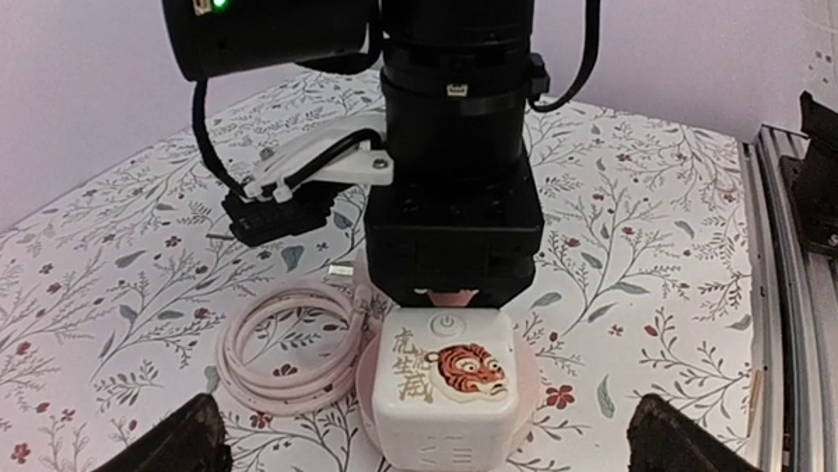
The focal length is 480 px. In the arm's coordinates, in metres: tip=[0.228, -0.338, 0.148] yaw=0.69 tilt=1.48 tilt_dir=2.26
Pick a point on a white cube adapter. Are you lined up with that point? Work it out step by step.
White cube adapter: pixel (445, 392)
Spot straight below the gripper: below the image
Error right in the image ≈ 0.006 m
Error up in the image ≈ 0.052 m
Image right, in the arm's axes = (cos(yaw), sin(yaw)) = (cos(0.69), sin(0.69)) = (0.771, 0.637)
Image up, in the arm's axes = (-sin(yaw), cos(yaw)) = (-0.637, 0.771)
Move = error right · image right + error up · image up = 0.006 · (0.771, 0.637) + 0.052 · (-0.637, 0.771) = (-0.028, 0.044) m
Goal = tip + move = (0.228, -0.338) + (-0.028, 0.044) = (0.200, -0.294) m
Distance to move = √((-0.028)² + 0.044²) = 0.052 m
Lined up (within 0.02 m)? 0.052 ≥ 0.02, so no
